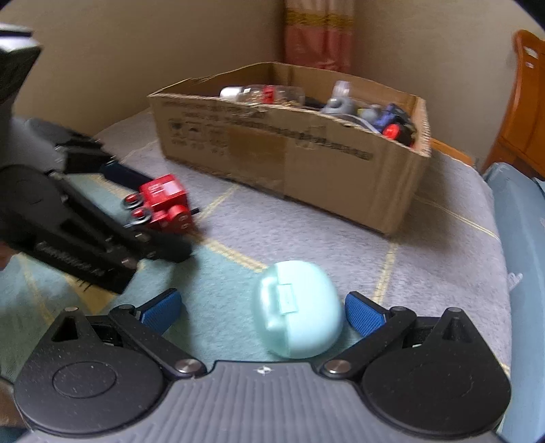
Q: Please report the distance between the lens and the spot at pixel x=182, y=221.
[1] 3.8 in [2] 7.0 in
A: [2] 7.0 in
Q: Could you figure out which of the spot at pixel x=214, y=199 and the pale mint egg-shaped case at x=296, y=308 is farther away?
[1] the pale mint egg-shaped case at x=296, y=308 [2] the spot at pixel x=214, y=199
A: [2] the spot at pixel x=214, y=199
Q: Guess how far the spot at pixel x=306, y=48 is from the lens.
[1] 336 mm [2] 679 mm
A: [2] 679 mm
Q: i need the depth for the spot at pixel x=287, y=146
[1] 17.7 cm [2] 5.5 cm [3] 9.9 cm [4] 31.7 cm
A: [1] 17.7 cm
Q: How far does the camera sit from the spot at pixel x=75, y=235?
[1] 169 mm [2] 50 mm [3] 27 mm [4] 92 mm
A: [4] 92 mm
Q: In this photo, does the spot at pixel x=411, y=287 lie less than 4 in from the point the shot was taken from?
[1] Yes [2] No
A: [2] No
